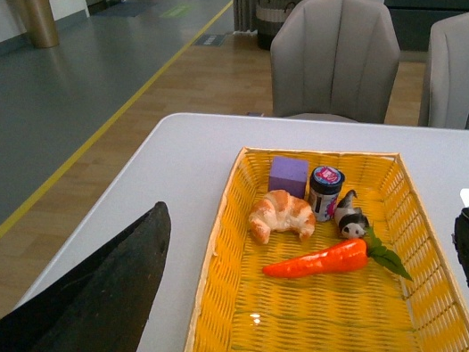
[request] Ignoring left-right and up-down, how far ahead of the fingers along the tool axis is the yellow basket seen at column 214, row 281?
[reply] 0.193m.
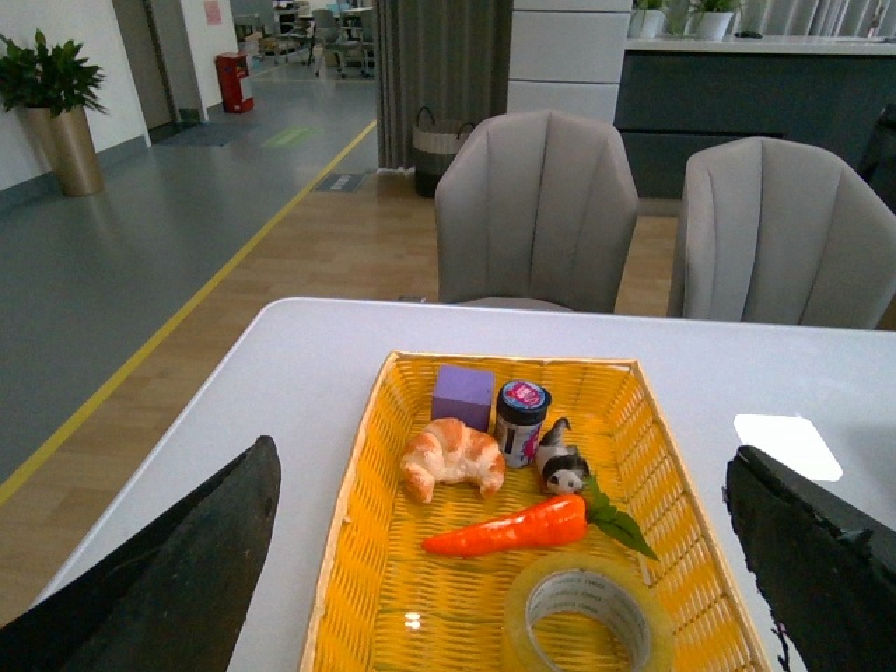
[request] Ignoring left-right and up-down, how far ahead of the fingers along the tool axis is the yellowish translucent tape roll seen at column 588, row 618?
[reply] 0.186m.
